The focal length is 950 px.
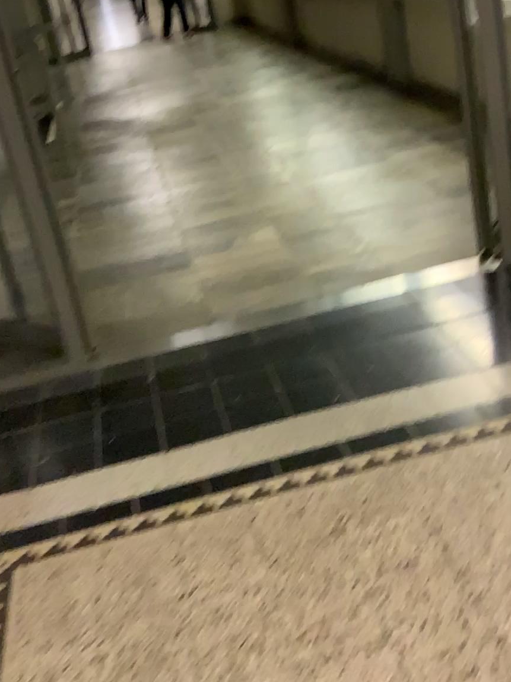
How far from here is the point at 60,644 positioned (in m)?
2.18

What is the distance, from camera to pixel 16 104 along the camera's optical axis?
323 centimetres

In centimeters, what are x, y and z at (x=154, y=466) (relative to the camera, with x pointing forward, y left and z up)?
(280, 30, -36)

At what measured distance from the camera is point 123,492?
8.87 feet

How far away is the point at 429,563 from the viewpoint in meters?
2.18

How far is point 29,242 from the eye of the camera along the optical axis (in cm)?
352

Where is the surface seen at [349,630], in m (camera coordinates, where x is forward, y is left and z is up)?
(2.05, -0.20, -0.61)

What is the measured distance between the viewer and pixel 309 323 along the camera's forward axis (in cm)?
351

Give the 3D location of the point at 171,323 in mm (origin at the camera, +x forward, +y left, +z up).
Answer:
(3931, 347, 75)

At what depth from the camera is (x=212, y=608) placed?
2194 millimetres

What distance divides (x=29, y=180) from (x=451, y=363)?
1611 mm

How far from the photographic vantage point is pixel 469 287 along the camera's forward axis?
3.60 meters

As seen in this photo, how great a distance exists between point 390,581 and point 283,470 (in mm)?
578

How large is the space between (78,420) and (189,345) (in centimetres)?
53

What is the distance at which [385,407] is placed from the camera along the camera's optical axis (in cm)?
283
